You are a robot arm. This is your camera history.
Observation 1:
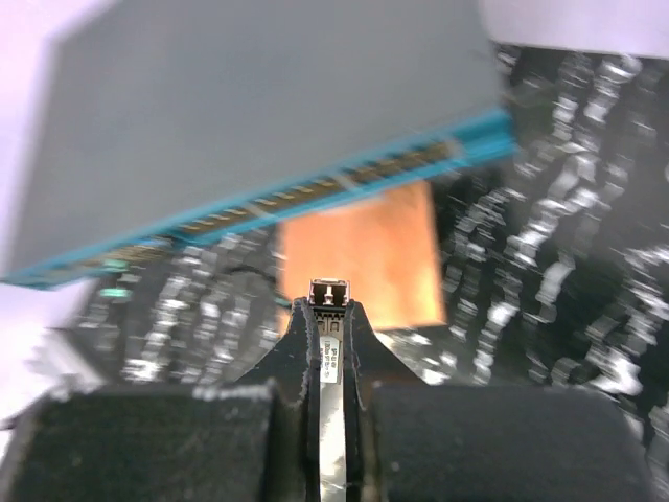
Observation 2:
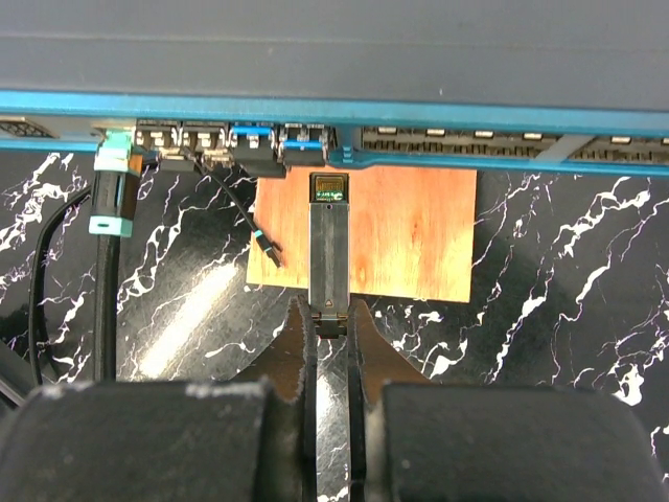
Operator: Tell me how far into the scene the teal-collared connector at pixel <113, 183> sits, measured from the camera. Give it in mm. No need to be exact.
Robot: 131 millimeters
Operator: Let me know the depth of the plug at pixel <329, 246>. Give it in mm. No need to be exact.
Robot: 134 millimeters
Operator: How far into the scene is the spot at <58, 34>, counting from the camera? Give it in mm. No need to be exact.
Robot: 113 millimeters
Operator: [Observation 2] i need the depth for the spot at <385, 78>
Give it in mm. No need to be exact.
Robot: 107 millimeters
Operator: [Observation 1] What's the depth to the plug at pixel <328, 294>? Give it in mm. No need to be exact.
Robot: 137 millimeters
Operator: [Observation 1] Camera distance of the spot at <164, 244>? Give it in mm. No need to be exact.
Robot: 297 millimeters
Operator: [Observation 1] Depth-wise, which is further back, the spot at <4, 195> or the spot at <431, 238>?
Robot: the spot at <4, 195>
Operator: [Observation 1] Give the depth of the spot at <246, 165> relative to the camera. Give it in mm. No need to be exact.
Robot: 261 millimeters
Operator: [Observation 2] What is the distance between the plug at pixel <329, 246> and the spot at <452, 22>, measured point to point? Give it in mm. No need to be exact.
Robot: 72 millimeters
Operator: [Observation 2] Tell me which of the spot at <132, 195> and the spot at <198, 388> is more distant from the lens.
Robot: the spot at <132, 195>
